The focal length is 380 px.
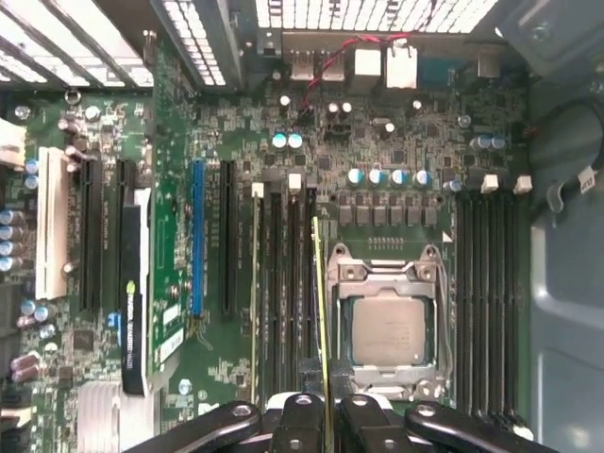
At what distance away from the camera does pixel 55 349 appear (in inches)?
8.74

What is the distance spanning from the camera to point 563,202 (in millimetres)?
208

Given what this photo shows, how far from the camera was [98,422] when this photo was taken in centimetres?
21.2

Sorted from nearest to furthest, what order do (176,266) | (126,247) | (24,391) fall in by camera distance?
1. (126,247)
2. (176,266)
3. (24,391)

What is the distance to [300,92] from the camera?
0.226m

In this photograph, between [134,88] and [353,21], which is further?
[134,88]

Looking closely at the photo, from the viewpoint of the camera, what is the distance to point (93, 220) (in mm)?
220

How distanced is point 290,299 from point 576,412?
0.165 meters

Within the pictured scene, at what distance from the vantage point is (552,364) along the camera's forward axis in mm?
214

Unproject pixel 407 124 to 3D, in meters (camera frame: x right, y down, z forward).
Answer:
(0.066, -0.067, 0.232)

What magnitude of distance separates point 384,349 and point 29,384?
21.3 cm

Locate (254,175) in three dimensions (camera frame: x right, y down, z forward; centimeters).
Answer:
(-2.8, -3.5, 22.8)

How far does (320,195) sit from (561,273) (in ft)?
0.478

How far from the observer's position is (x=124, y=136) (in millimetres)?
226

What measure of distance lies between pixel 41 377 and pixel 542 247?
0.313 meters

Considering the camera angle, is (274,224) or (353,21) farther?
(274,224)

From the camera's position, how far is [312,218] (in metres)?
0.221

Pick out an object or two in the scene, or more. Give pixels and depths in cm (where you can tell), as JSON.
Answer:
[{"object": "CPU socket", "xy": [389, 326], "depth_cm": 22.2}, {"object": "ram", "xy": [321, 302]}]
